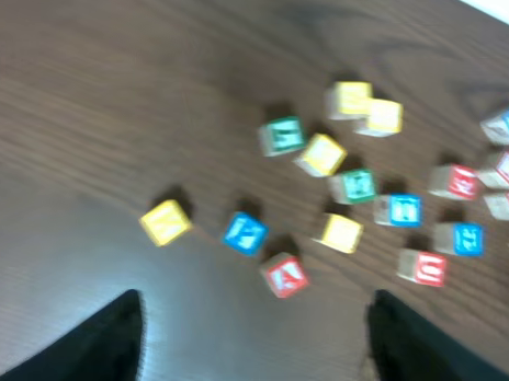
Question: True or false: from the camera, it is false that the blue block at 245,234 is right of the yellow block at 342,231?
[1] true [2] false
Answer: [1] true

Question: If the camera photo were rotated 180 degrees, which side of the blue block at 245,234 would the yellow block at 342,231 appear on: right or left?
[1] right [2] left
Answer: [2] left

